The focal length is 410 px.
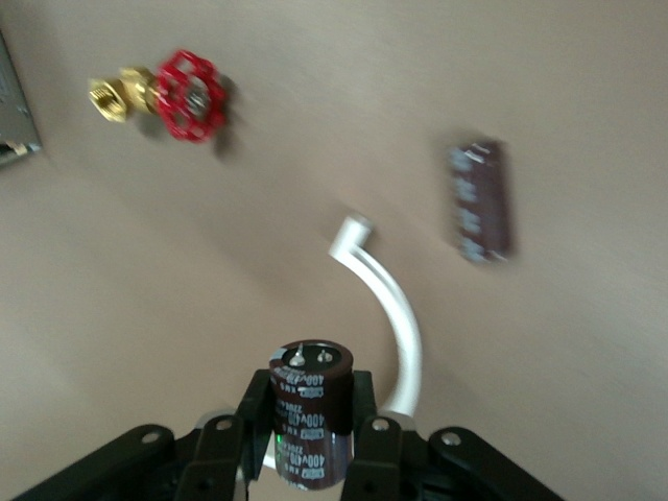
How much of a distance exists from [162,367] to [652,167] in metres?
0.346

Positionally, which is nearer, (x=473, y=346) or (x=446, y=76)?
(x=446, y=76)

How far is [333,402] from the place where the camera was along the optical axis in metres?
0.134

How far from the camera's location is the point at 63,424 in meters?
0.348

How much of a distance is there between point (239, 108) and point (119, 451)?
21.5 cm

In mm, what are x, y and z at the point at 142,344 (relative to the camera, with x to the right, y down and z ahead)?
(-151, 70, 312)

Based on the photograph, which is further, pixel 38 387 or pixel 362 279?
pixel 38 387

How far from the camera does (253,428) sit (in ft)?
0.409

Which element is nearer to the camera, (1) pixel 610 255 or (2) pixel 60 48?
(1) pixel 610 255

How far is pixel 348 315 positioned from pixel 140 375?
0.588ft

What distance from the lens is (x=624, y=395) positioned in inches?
9.26

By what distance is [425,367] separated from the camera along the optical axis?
0.857 ft

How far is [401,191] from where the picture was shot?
0.807 feet

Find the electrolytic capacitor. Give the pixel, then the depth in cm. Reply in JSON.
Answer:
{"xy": [310, 410], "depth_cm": 13.3}

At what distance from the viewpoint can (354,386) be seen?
0.146m

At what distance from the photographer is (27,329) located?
339mm

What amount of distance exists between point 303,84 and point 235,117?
0.164ft

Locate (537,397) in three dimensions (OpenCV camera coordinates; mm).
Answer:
(123, 88, 248)
